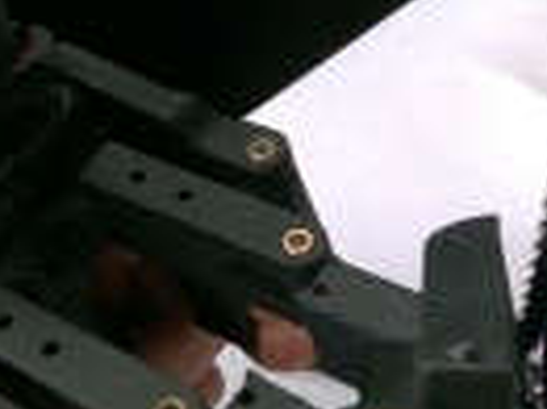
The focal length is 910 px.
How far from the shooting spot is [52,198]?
0.170 m

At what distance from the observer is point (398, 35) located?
485mm

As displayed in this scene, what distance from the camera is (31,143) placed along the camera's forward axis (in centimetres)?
16.9

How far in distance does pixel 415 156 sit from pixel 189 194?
23.3 centimetres

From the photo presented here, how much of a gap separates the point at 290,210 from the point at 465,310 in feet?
0.282

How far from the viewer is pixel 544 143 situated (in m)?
0.334

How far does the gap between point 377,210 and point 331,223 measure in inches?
0.91

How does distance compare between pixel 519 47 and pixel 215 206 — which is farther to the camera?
pixel 519 47

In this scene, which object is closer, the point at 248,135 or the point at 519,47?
the point at 248,135

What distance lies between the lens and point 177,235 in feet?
0.531

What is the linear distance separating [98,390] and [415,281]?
195 millimetres

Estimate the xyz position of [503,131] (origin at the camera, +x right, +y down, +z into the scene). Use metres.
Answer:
(0.093, -0.030, 0.357)

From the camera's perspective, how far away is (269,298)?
16.1 centimetres

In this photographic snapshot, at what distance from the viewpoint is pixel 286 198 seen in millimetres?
165

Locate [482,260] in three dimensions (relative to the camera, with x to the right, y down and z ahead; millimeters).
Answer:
(22, 6, 92)

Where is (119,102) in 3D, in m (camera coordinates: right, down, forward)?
(-0.027, -0.019, 0.174)

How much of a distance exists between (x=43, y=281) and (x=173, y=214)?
31 mm

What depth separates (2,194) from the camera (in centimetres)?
16.5

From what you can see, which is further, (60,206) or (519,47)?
(519,47)

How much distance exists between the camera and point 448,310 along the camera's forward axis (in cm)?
8.2

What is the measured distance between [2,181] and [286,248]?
52mm
